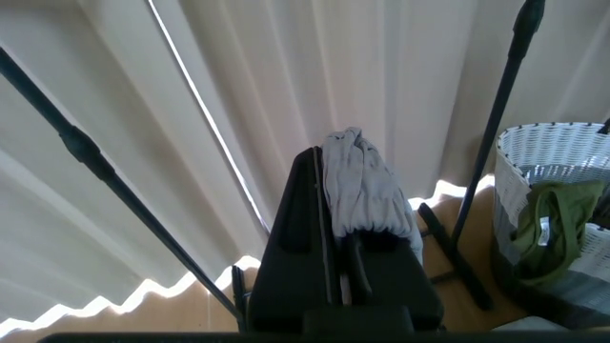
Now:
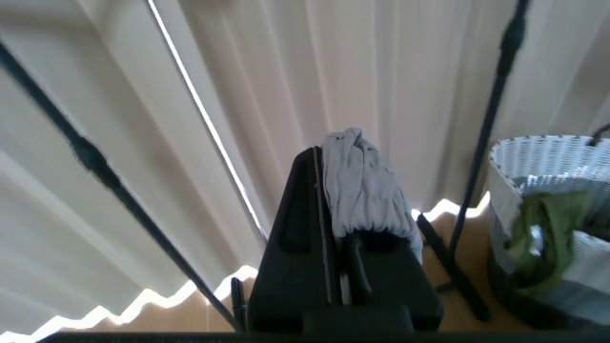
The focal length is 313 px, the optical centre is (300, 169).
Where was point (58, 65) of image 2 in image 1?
[45, 51]
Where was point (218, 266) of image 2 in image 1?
[219, 256]
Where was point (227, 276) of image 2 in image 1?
[228, 266]
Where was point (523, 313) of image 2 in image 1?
[526, 303]
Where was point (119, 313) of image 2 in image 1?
[120, 303]
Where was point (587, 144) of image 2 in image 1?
[599, 132]
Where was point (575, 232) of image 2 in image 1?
[586, 225]
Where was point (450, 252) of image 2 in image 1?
[453, 241]
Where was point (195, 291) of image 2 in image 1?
[196, 281]
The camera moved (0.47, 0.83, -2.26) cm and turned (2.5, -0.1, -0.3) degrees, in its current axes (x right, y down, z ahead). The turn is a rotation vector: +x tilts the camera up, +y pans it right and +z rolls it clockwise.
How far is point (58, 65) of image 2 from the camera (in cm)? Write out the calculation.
Same point in image 1: (45, 51)
Lens distortion: small
With the camera's turn undone = (45, 51) rotated by (-2.5, 0.1, 0.3) degrees = (50, 65)
Parallax in x = 50 - 58 = -8 px, too small to triangulate
Estimated depth ~ 53.6 cm
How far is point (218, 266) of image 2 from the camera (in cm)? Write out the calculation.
Same point in image 1: (219, 256)
Lens distortion: small
With the camera's turn undone = (219, 256) rotated by (-2.5, 0.1, 0.3) degrees = (218, 270)
Parallax in y = 270 - 266 = 4 px, too small to triangulate
Estimated depth ~ 107.9 cm
